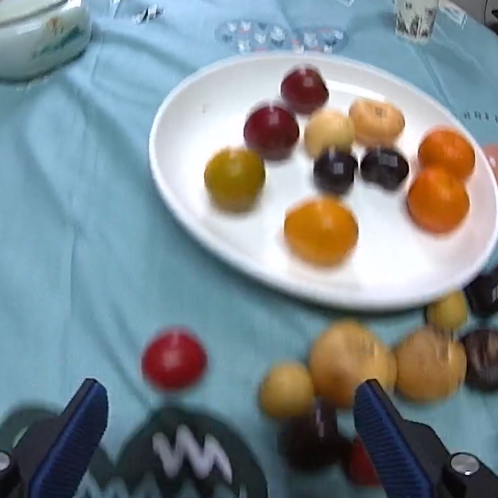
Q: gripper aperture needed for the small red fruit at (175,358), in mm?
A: 30 mm
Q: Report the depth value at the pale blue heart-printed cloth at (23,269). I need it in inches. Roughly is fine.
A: 9 in
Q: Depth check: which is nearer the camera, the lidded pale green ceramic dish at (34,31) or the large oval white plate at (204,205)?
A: The large oval white plate
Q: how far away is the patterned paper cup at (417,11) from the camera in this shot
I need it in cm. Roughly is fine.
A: 40 cm
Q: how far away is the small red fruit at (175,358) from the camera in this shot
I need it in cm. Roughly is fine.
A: 18 cm
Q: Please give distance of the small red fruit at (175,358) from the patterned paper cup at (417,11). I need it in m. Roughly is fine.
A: 0.53 m
